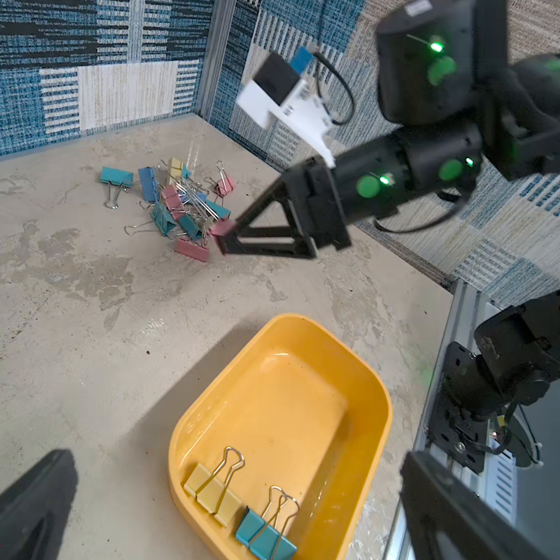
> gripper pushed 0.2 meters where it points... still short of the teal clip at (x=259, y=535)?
No.
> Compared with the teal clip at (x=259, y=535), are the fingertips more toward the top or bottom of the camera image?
Top.
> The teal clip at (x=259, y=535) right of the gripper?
Yes.
